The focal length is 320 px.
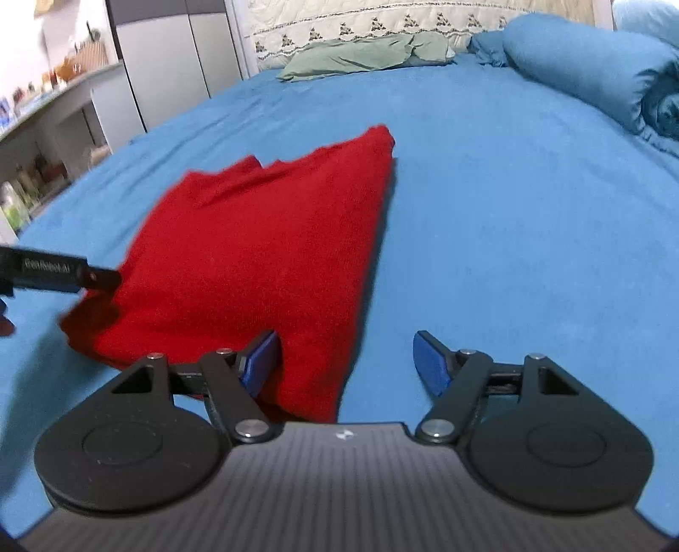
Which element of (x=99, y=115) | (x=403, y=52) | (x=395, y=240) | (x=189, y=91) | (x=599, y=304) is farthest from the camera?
(x=189, y=91)

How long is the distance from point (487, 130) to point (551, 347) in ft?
1.051

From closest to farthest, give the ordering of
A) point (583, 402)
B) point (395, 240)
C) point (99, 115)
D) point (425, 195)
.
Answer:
point (583, 402)
point (395, 240)
point (425, 195)
point (99, 115)

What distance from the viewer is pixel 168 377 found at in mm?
74

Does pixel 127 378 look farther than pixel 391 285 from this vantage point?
No

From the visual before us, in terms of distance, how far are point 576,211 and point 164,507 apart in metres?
0.282

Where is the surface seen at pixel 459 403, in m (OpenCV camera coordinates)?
(0.027, 0.032, 0.065)

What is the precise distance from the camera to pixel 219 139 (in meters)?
0.514

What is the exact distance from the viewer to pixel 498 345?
0.132 meters

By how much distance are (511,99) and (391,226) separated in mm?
461

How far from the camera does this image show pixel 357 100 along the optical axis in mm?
560

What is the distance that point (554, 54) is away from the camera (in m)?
0.475

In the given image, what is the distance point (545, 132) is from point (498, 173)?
172mm

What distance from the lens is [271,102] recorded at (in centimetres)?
72.3

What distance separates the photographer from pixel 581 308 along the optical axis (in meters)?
0.135

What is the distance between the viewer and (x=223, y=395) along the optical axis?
6.9 centimetres

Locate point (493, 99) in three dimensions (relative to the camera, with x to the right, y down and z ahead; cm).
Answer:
(27.5, -30.6, 47.6)

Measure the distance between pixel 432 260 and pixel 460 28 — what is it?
1.489 m

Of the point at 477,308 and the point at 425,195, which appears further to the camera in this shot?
the point at 425,195

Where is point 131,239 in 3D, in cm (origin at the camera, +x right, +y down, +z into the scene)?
(-22.7, -2.8, 28.1)

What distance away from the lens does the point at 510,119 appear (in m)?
0.378

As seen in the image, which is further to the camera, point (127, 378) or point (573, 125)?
point (573, 125)

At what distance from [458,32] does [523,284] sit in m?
1.494
